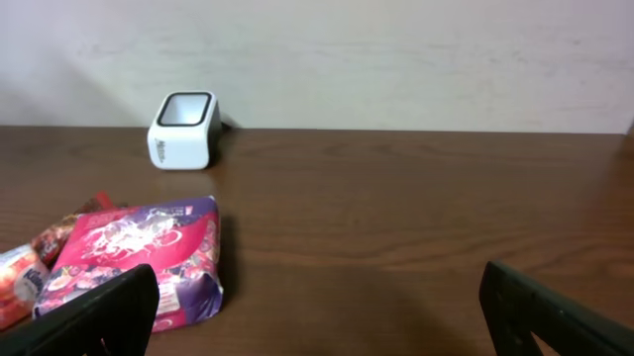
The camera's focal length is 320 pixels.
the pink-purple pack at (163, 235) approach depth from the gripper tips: 15.4 centimetres
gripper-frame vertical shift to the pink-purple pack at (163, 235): Down by 8.8 centimetres
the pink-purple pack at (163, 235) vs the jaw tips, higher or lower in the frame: Higher
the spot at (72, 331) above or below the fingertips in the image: Below
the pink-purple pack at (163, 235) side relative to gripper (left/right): Left
